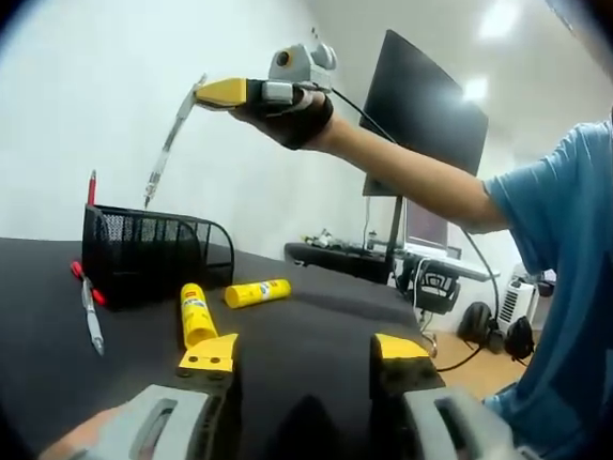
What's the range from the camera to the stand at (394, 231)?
I'd estimate 1051 millimeters.

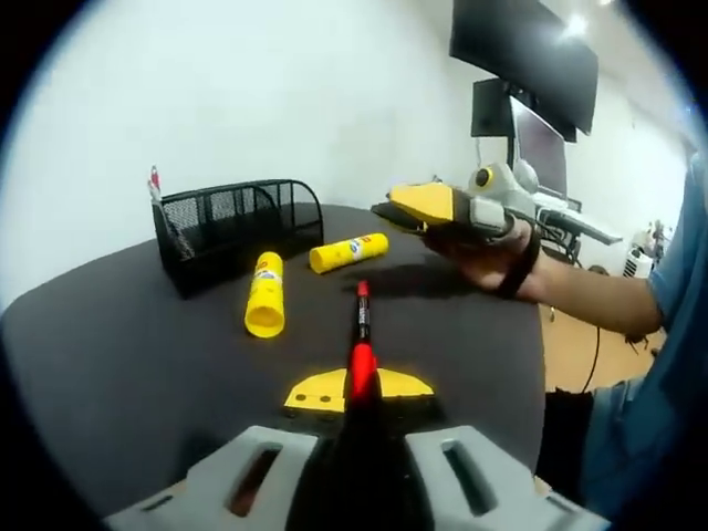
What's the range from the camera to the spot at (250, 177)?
I'd estimate 609 millimeters.

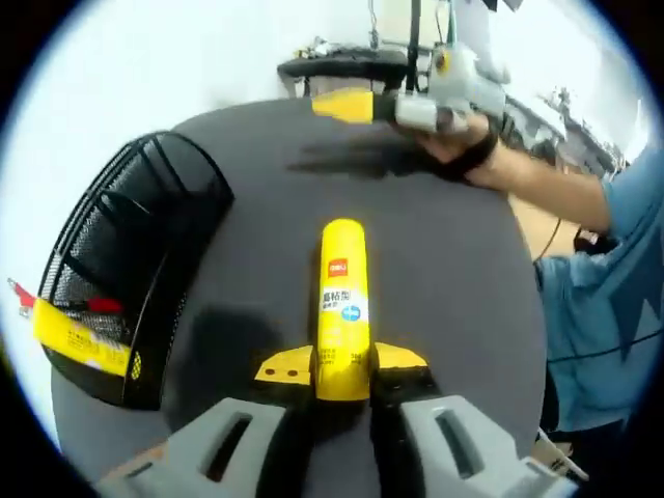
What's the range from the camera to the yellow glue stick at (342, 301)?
I'd estimate 116 millimeters.

